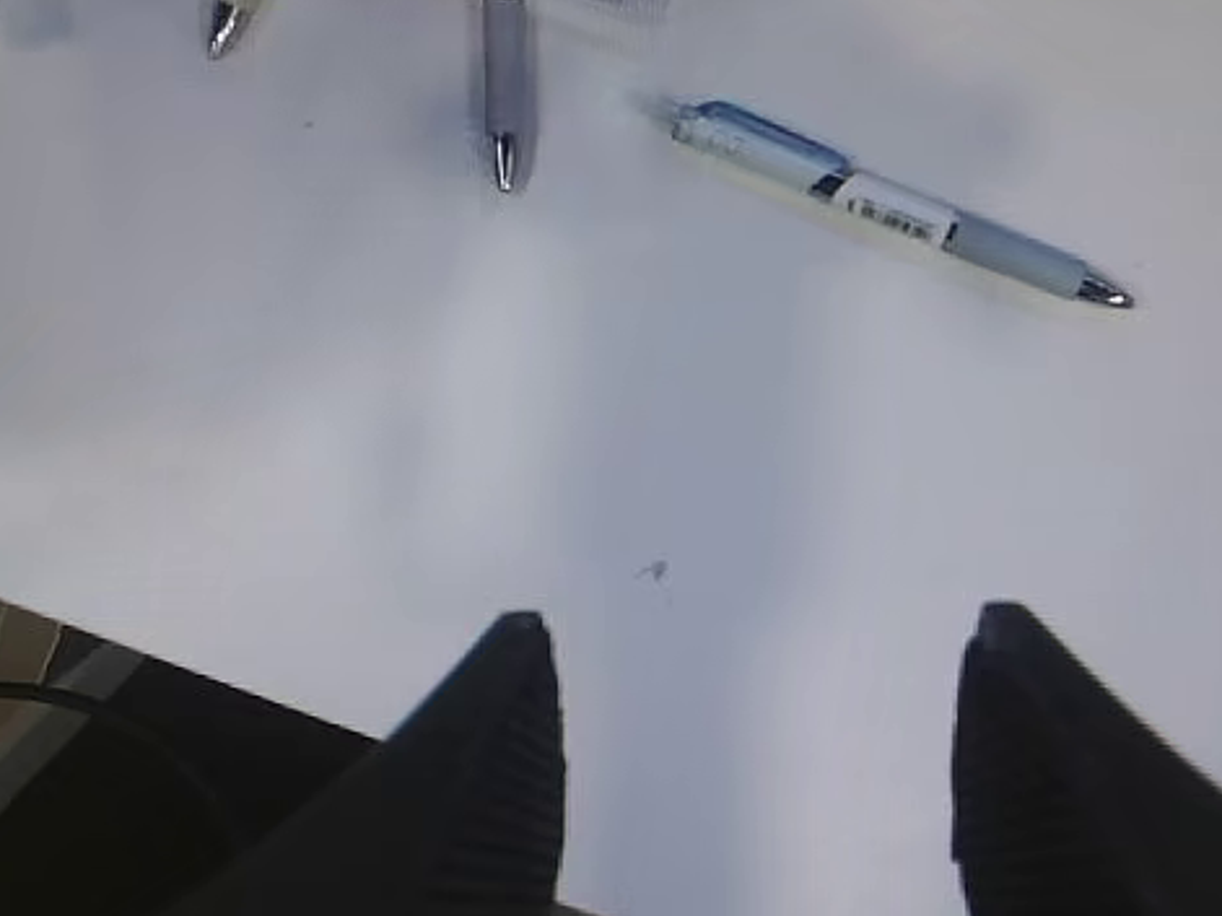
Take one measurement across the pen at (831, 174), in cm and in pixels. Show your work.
Real span ≈ 14.5 cm
Opposite edges: (660, 103), (1131, 301)
Span in the image = sqrt((1131 - 660)^2 + (301 - 103)^2) = 511 px
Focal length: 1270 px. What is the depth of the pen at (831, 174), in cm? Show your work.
Distance from the camera = focal length * real span / span in the image = 1270 * 14.5 / 511 = 36.0 cm
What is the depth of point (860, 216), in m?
0.364
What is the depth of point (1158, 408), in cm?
36.0
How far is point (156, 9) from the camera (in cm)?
37.5
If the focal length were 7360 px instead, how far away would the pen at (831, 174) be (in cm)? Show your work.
Distance from the camera = focal length * real span / span in the image = 7360 * 14.5 / 511 = 208.8 cm
